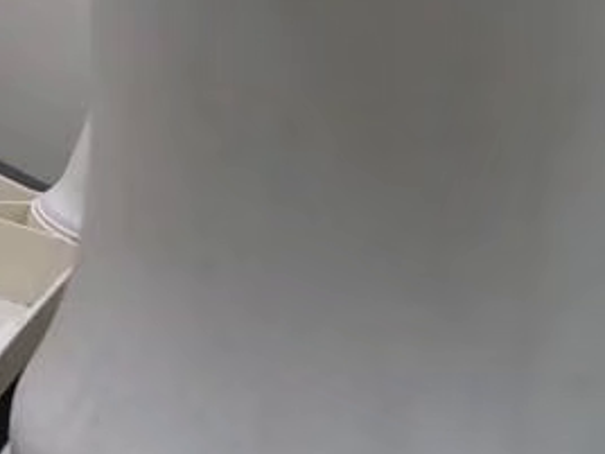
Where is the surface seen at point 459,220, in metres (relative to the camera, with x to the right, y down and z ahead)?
(0.008, 0.000, 0.053)

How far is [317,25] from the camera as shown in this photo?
5.6 cm

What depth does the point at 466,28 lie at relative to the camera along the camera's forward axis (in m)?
0.052

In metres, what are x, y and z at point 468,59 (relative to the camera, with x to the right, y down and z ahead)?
(0.009, -0.009, 0.052)

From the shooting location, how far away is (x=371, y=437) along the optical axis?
0.052 m

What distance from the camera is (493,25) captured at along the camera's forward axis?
51 millimetres

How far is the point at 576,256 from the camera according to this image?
0.054m

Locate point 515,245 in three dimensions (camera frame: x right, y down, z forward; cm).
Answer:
(1.1, 0.1, 5.3)

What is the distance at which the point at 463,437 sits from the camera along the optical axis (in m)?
0.052

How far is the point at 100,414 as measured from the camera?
6.0cm

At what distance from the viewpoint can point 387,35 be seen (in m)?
0.055

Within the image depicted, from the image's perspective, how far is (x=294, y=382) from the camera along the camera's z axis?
5.4 centimetres
